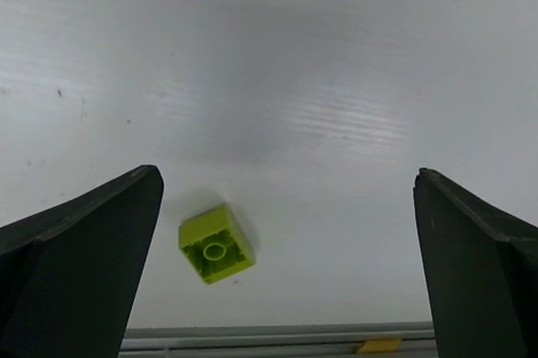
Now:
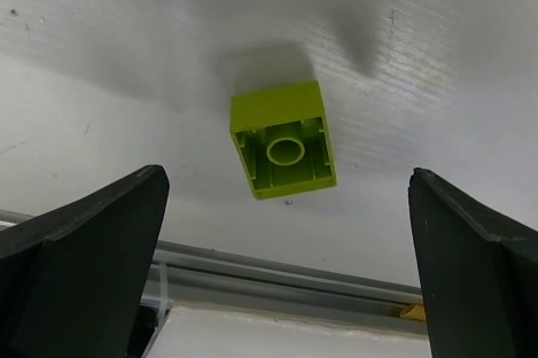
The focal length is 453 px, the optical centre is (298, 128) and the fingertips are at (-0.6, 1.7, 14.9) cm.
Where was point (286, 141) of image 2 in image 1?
[213, 245]
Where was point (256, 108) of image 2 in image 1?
[193, 229]
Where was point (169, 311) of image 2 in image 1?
out of view
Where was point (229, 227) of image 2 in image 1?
[202, 308]
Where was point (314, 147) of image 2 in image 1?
[233, 244]
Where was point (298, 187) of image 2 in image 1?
[230, 271]
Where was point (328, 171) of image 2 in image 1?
[243, 257]
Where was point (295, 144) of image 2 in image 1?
[219, 246]
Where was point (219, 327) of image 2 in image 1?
out of view
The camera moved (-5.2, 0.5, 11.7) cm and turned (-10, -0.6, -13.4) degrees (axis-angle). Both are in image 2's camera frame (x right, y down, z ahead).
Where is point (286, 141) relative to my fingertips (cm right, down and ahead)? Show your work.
In image 1: (213, 245)
Lens distortion: small
With the camera's turn undone = (213, 245) rotated by (10, 0.6, 13.4) degrees = (205, 143)
Parallax in x = 205 - 286 = -81 px
Pixels from centre = 205 - 298 = -93 px
Depth = (focal length * move right - pixels from centre * move ahead) / parallax = (453 * (-5.2) - (-93) * 11.7) / (-81) = (-2355.6 - (-1088.1)) / (-81) = -1267.5 / (-81) = 15.6 cm
Right of the camera = (x - centre x) * depth / focal length = (286 - 298) * 15.6 / 453 = -0.4 cm
Down from the camera = (y - centre y) * depth / focal length = (141 - 128) * 15.6 / 453 = 0.4 cm
From the fingertips = (right, down, depth) - fingertips = (-0.4, 0.4, 15.6) - (-0.6, 1.7, 14.9) = (0.2, -1.3, 0.7) cm
If I closed now, would that point be between the fingertips? maybe
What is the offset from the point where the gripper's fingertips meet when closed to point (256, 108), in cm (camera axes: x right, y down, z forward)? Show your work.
In image 1: (193, 229)
Lens distortion: small
With the camera's turn undone = (193, 229) rotated by (10, 0.6, 13.4) degrees = (189, 123)
Parallax in x = 189 - 256 = -67 px
Pixels from centre = 189 - 298 = -109 px
Depth = (focal length * move right - pixels from centre * move ahead) / parallax = (453 * (-5.2) - (-109) * 11.7) / (-67) = (-2355.6 - (-1275.3)) / (-67) = -1080.3 / (-67) = 16.1 cm
Right of the camera = (x - centre x) * depth / focal length = (256 - 298) * 16.1 / 453 = -1.5 cm
Down from the camera = (y - centre y) * depth / focal length = (108 - 128) * 16.1 / 453 = -0.7 cm
From the fingertips = (right, down, depth) - fingertips = (-1.5, -0.7, 16.1) - (-0.6, 1.7, 14.9) = (-0.9, -2.4, 1.2) cm
If I closed now, would that point be between the fingertips? no
